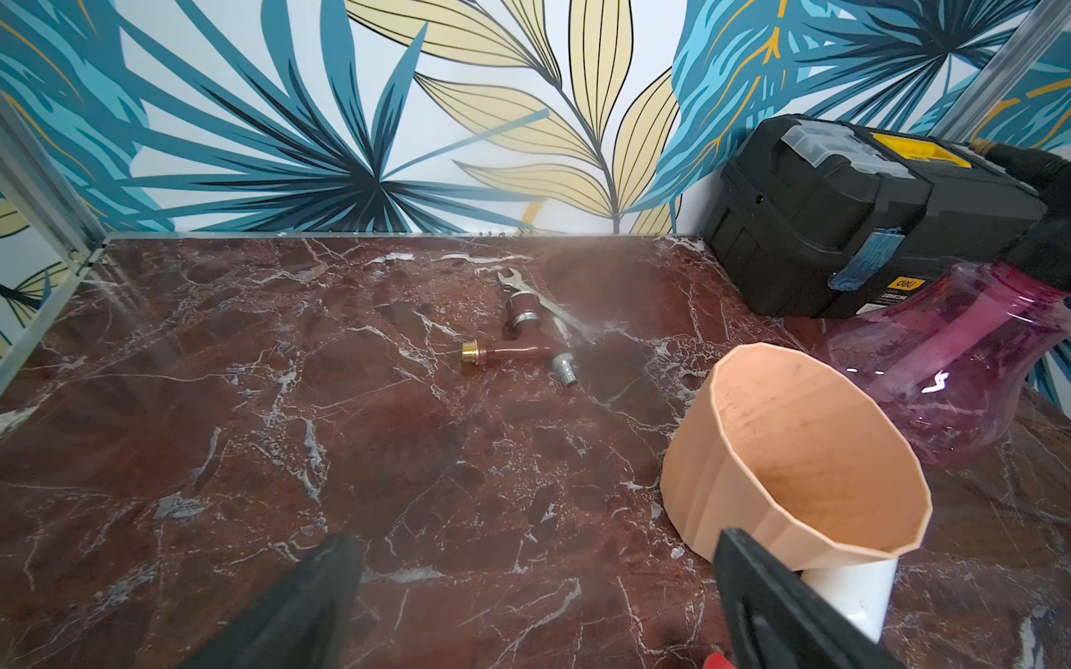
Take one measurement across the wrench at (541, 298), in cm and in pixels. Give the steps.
Actual size: about 12.5 cm
Edge pixels: (508, 276), (596, 335)
Size in pixels = sqrt((596 - 508)^2 + (335 - 276)^2) = 106 px
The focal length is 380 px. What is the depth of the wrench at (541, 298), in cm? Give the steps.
Distance = focal length * actual size / size in pixels = 380 * 12.5 / 106 = 44.8 cm
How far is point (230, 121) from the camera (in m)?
0.385
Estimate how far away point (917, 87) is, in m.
0.564
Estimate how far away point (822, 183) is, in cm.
40.6
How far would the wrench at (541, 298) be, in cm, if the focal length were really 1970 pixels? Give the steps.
Distance = focal length * actual size / size in pixels = 1970 * 12.5 / 106 = 232.3 cm
